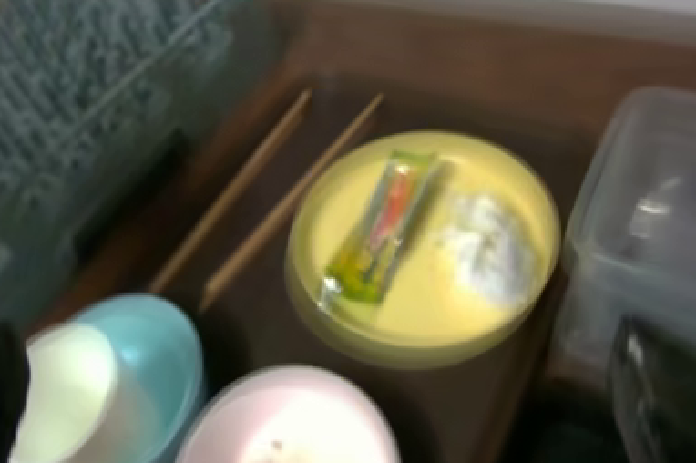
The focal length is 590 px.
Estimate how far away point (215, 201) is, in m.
0.51
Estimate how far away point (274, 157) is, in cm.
53.7
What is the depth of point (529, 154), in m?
0.47
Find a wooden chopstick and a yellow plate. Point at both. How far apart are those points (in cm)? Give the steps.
Wooden chopstick: pixel (232, 267), depth ≈ 46.1 cm
Yellow plate: pixel (434, 325), depth ≈ 38.7 cm
Offset in the image plane ≈ 14.4 cm
Depth offset = 46.1 − 38.7 = 7.4 cm
Distance = √(offset in the image plane² + depth offset²) = √(14.4² + 7.4²) = 16.2 cm
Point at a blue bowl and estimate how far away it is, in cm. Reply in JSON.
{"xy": [152, 334], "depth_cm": 39.5}
